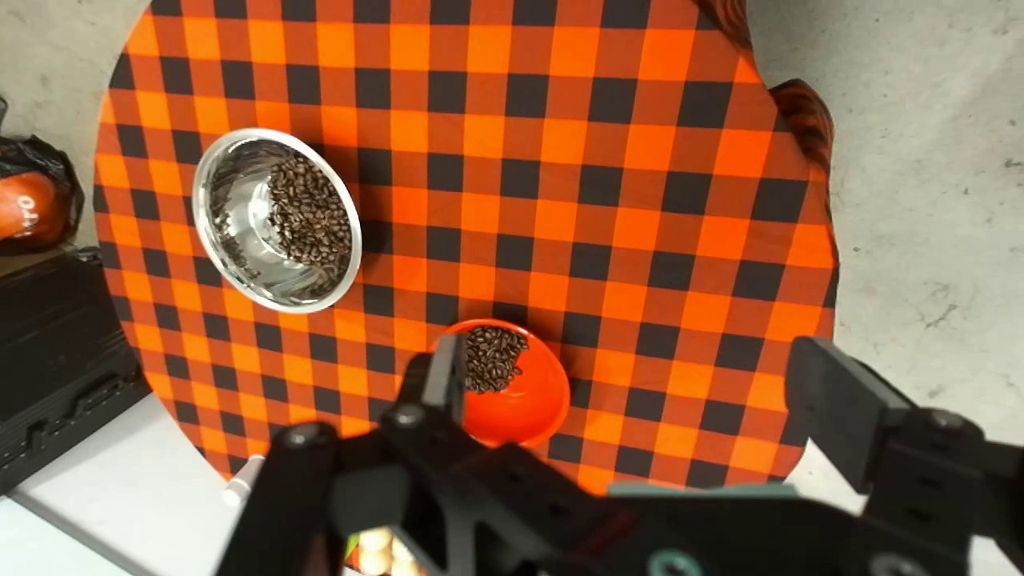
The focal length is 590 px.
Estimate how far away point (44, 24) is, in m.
1.532
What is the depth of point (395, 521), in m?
0.114
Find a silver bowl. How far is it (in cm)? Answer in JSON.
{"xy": [286, 285], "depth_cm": 66.6}
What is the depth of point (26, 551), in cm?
134.1
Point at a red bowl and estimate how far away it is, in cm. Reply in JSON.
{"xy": [517, 414], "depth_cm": 69.6}
